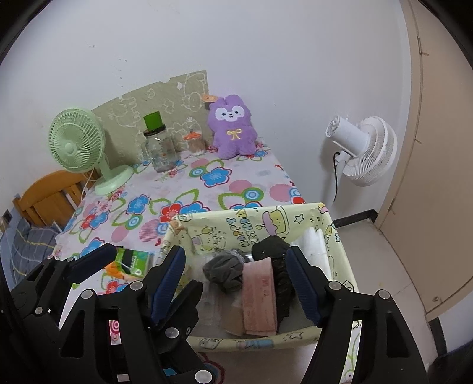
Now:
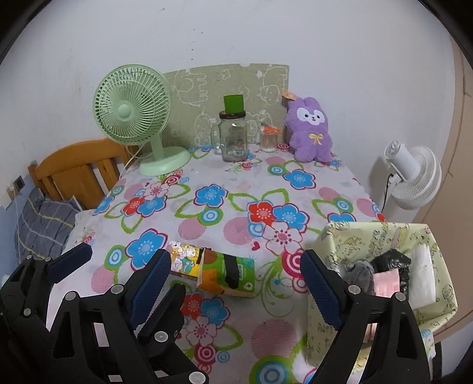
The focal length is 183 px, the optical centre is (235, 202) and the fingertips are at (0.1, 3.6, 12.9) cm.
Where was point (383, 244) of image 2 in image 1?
[254, 231]
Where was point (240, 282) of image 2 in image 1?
[131, 269]
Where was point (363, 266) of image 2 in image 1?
[224, 256]
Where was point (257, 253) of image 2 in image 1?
[158, 247]
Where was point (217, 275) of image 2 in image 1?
[116, 264]
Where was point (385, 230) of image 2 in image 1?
[244, 217]
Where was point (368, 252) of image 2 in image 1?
[239, 241]
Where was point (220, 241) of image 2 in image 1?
[135, 240]
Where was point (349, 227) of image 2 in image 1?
[192, 217]
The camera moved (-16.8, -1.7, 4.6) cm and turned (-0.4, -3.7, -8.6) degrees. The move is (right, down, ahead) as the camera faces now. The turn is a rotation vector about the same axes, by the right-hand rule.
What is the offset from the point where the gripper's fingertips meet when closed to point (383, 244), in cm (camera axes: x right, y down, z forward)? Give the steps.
In image 1: (254, 231)
Lens distortion: too large to triangulate
Estimated depth ≈ 18.2 cm
Right of the camera ≈ 20.1 cm
Down from the camera ≈ 5.7 cm
Offset = (right, down, depth) − fingertips = (20.1, 5.7, 18.2) − (0.1, 3.6, 12.9) = (20.0, 2.1, 5.3) cm
Between the fingers? no
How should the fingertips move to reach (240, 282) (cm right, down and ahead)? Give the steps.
In image 1: (131, 269)
Lens distortion: too large to triangulate
Estimated depth ≈ 20.8 cm
Right of the camera ≈ 0.6 cm
Down from the camera ≈ 9.8 cm
Offset = (right, down, depth) − fingertips = (0.6, 9.8, 20.8) − (0.1, 3.6, 12.9) = (0.5, 6.2, 7.9) cm
Between the fingers? no
